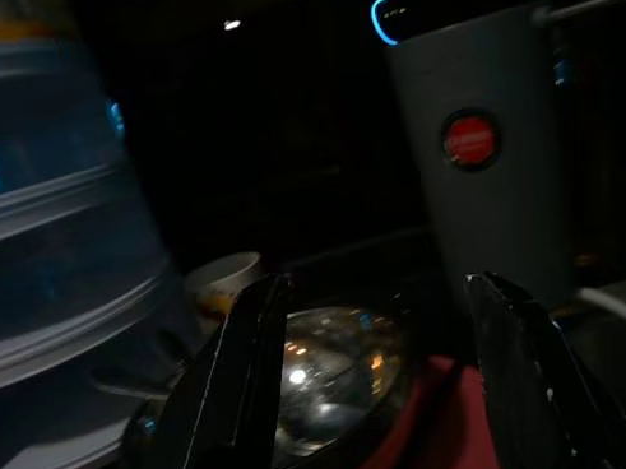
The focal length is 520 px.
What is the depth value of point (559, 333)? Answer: 7.7 centimeters
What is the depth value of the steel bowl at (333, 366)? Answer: 31.6 centimeters
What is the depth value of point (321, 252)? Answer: 55.7 centimeters
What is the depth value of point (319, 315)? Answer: 33.4 centimeters
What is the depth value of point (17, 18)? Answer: 37.9 centimeters
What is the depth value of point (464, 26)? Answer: 33.4 centimeters
